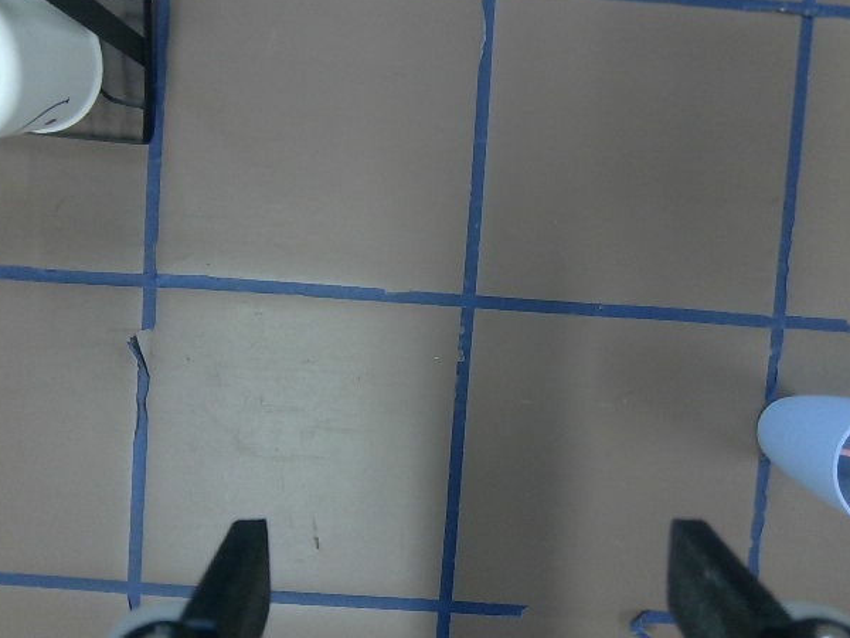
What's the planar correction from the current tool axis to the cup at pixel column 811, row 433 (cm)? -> 25 cm right, then 6 cm down
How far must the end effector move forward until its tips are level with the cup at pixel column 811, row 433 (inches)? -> 11 in
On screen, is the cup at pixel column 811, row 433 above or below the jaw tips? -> above
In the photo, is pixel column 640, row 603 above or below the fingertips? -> below
